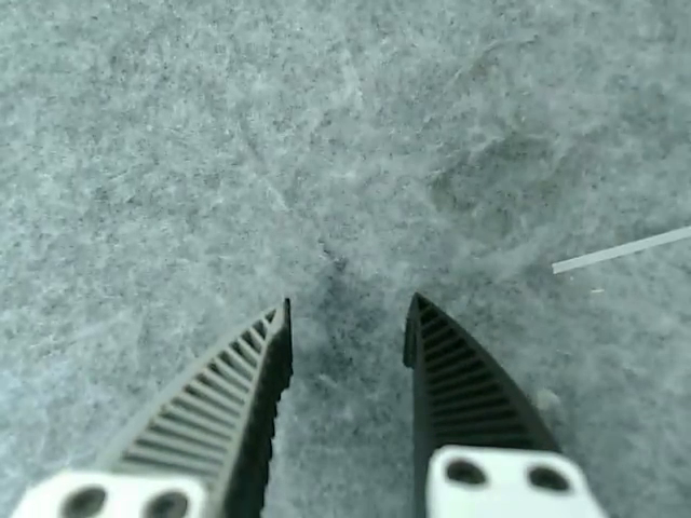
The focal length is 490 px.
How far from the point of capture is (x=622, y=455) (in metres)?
0.133

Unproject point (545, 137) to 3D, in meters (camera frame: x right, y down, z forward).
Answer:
(0.062, -0.039, 0.152)

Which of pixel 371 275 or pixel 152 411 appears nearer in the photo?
pixel 152 411

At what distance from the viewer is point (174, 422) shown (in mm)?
89

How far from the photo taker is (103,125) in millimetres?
156

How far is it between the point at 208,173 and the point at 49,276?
5.7 centimetres

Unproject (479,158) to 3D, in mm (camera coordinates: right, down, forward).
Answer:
(42, -33, 150)

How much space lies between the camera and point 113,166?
0.501ft

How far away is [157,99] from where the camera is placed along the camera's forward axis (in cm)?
15.7

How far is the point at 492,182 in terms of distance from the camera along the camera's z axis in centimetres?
14.9

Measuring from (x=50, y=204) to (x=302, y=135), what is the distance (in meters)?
0.081

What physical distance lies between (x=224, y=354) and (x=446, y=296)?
0.067 meters

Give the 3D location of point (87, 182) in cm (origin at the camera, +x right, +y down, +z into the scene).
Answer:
(-8.0, -2.5, 15.2)

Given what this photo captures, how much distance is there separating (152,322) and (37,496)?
0.076 m

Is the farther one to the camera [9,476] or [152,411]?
[9,476]

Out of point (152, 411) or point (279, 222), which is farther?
point (279, 222)

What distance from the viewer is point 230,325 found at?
0.466ft

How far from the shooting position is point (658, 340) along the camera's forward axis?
13.9 centimetres

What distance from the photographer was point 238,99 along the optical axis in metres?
0.156

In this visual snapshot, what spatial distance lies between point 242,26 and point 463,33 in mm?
73
